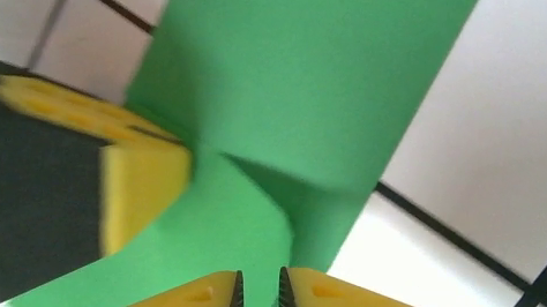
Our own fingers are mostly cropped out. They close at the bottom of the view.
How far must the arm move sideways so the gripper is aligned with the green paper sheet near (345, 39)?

2.7 centimetres right.

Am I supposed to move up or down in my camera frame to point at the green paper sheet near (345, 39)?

Camera frame says up.

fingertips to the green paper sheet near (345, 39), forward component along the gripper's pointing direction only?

The green paper sheet near (345, 39) is 7.1 centimetres ahead.

